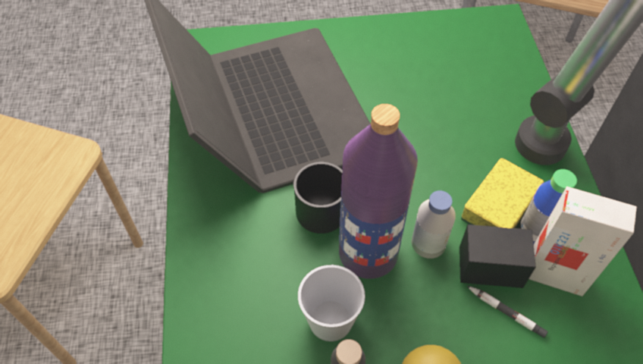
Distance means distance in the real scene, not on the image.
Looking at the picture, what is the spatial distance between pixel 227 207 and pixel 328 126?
21.9 centimetres

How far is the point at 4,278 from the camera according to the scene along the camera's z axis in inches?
51.89

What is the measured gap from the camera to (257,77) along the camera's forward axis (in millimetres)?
1120

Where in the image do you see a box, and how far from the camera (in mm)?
(497, 256), 859 mm

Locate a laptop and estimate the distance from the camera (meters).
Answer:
(261, 101), 1.089 meters

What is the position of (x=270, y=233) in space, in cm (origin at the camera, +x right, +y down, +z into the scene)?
(-7.7, 7.7, 95.7)

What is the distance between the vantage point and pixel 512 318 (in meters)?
0.874

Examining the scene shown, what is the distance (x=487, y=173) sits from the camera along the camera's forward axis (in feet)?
3.342

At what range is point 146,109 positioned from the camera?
2.183 m

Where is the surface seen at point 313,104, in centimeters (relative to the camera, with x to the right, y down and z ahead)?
(-1.4, -13.3, 108.6)

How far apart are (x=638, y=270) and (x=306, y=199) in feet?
3.179

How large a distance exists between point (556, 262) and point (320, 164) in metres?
0.355

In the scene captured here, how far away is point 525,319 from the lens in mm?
867

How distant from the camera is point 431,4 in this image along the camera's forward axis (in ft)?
8.157

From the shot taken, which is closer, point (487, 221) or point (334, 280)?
point (334, 280)

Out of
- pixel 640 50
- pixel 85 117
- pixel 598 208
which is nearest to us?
pixel 598 208

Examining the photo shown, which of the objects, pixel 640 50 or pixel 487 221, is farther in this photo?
pixel 640 50

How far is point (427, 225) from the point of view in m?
0.867

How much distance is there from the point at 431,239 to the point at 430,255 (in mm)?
47
